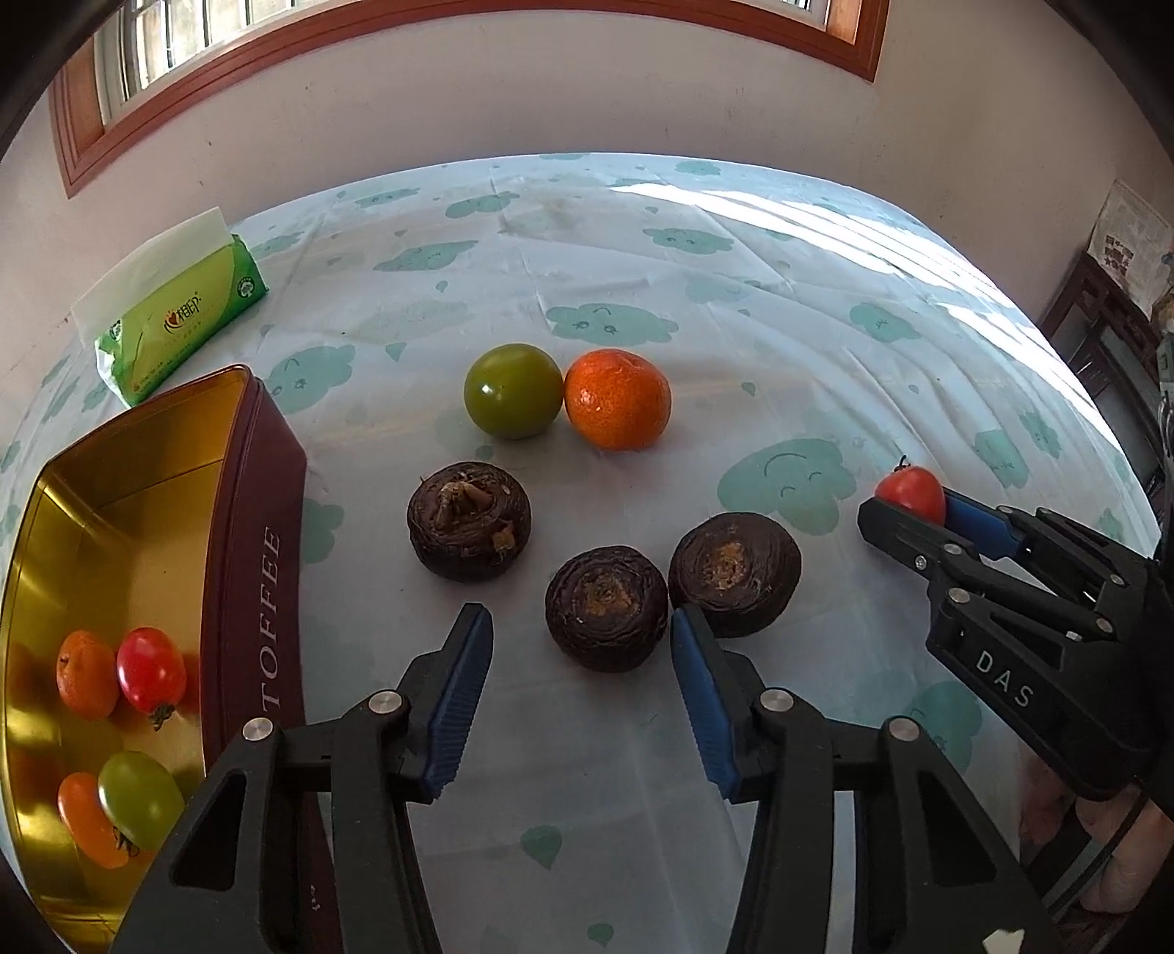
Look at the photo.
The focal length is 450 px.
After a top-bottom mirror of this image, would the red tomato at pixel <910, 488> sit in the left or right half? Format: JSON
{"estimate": "right"}
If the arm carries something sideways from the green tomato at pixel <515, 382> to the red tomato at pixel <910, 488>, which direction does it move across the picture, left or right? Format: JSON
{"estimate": "right"}
